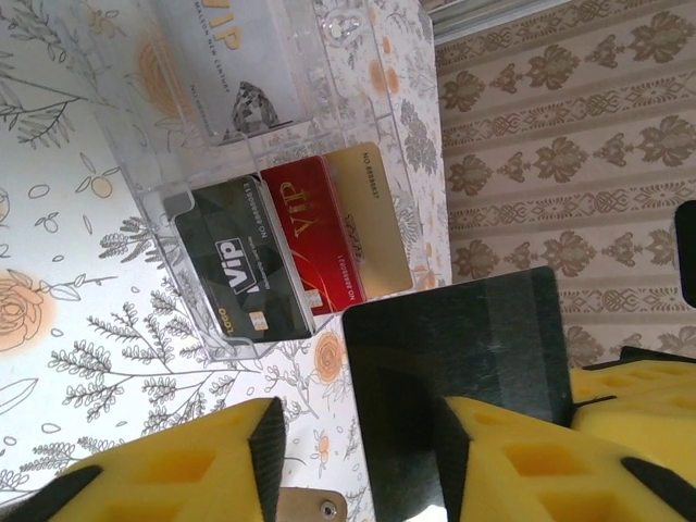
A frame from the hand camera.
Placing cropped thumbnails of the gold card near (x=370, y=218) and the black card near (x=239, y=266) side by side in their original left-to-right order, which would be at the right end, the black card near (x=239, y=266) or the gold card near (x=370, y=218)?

The gold card

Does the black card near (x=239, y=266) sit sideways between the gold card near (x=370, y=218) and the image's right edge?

No

